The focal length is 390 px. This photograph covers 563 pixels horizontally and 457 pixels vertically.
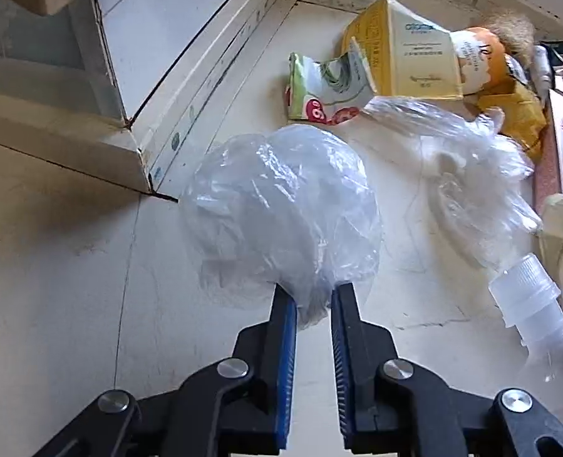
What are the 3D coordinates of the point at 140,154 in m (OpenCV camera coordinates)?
(-0.072, -0.036, 0.186)

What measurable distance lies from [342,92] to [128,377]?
225 mm

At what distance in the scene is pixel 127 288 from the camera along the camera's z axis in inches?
7.57

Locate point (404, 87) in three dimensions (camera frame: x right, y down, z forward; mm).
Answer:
(85, -98, 246)

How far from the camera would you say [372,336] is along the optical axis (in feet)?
0.303

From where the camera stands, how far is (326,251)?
11.4 centimetres

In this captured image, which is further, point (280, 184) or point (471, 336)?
point (471, 336)

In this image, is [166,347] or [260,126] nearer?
[166,347]

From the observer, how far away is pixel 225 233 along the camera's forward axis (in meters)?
0.118

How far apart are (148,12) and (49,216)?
13.1 cm

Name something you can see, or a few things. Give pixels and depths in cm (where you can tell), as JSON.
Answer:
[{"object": "crumpled clear plastic bag", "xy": [284, 213]}, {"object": "yellow carton", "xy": [409, 56], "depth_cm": 25.0}, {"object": "green-and-white pouch", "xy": [327, 87], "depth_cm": 26.2}]

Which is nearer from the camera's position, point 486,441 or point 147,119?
point 486,441

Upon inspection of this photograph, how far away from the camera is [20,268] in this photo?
0.187m

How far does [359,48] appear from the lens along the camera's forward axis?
24.2cm

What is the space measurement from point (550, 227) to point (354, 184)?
0.534 ft

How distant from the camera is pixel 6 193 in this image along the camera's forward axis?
205 millimetres

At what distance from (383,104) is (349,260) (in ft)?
0.540

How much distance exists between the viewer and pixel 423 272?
0.705 feet
